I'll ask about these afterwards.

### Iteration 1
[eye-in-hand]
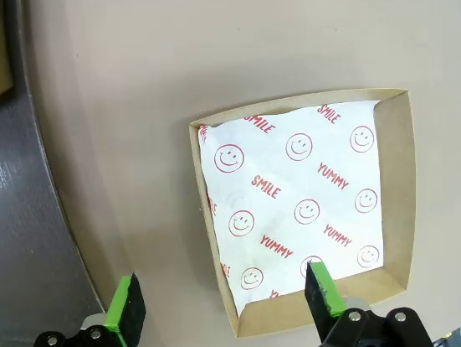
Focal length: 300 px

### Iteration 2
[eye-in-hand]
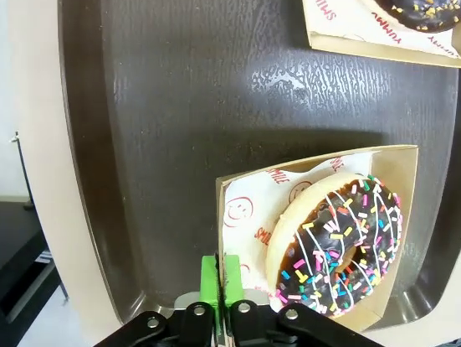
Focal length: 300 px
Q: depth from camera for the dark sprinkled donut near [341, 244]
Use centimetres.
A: approx. 15.4 centimeters
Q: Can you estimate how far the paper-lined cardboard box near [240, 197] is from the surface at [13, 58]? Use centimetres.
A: approx. 20.1 centimeters
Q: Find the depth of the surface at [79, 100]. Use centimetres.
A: approx. 17.0 centimeters
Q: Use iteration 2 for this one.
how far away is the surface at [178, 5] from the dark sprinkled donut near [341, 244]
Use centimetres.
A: approx. 17.0 centimeters
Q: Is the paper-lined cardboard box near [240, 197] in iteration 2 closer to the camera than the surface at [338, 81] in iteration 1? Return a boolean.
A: true
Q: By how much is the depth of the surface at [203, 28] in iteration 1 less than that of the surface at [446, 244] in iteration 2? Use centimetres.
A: 3.4 centimeters
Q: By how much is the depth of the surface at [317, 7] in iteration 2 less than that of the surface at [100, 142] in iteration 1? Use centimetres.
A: 2.5 centimeters
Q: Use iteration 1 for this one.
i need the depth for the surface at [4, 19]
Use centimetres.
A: approx. 14.6 centimeters
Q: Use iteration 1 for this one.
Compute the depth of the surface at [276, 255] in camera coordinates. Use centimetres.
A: approx. 20.5 centimeters
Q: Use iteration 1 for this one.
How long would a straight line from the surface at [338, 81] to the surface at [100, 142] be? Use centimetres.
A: approx. 15.7 centimeters
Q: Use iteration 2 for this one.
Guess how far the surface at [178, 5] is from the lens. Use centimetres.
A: approx. 16.6 centimeters
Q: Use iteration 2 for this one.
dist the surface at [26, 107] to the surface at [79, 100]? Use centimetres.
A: approx. 6.6 centimeters
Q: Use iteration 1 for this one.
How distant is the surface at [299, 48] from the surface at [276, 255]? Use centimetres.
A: approx. 13.9 centimeters
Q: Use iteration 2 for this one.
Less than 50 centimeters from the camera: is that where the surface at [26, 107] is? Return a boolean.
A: true
